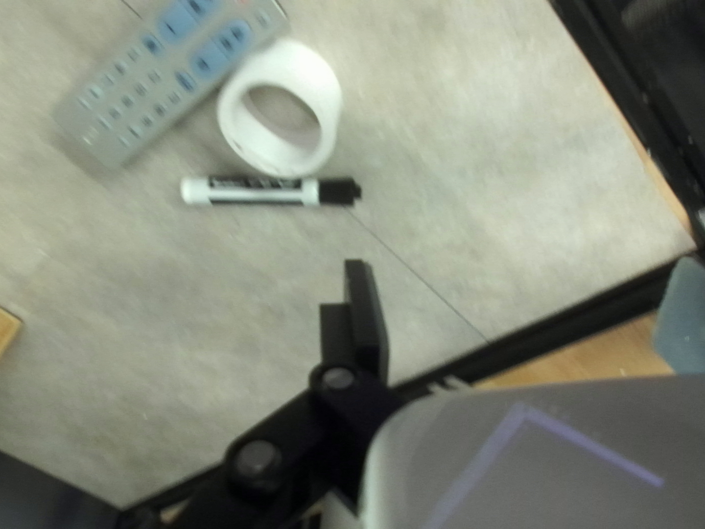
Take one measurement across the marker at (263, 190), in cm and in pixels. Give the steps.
True size ≈ 12.3 cm
Edges: (180, 189), (360, 192)
Apparent size = √((360 − 180)² + (192 − 189)²) = 180 px
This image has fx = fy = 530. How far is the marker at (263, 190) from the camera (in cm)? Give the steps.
Distance from the camera = focal length × true size ÷ apparent size = 530 × 12.3 ÷ 180 = 36.2 cm
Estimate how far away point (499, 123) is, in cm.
31.4
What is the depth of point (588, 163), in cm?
32.6
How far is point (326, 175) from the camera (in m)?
0.355
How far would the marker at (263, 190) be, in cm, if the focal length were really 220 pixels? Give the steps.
Distance from the camera = focal length × true size ÷ apparent size = 220 × 12.3 ÷ 180 = 15.0 cm
